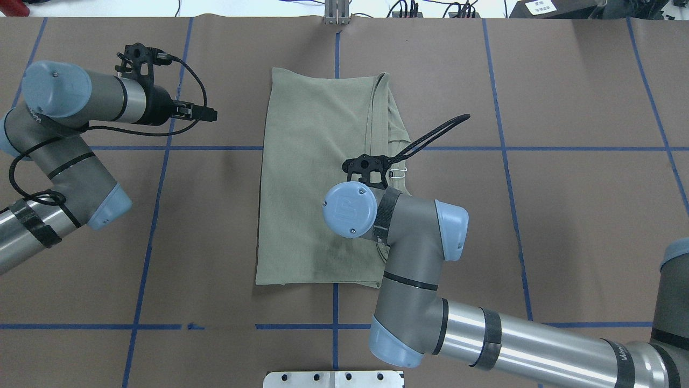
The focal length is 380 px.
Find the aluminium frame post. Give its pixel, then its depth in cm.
(336, 12), 99.1 cm
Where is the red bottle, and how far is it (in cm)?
(10, 8), 111.8 cm
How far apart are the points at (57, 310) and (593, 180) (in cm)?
119.9
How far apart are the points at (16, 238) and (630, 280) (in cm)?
110.5
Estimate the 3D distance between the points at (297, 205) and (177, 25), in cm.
62.6
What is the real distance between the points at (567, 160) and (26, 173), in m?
1.26
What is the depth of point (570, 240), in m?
0.82
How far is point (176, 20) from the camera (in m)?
1.03
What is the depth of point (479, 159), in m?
0.89
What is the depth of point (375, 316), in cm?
51.1
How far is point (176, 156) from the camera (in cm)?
89.1
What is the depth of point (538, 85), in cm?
97.0
